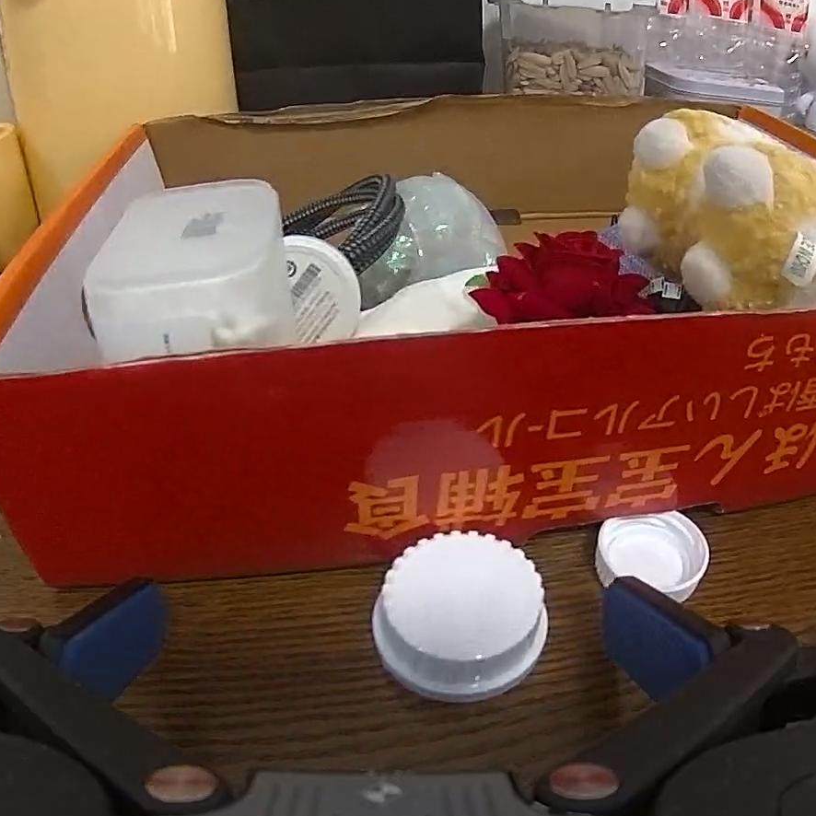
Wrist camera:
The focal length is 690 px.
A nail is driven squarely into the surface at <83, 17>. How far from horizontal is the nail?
about 0 degrees
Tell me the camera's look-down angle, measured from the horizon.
about 38 degrees
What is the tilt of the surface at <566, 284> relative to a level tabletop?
about 35 degrees
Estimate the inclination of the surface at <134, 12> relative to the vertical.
about 2 degrees
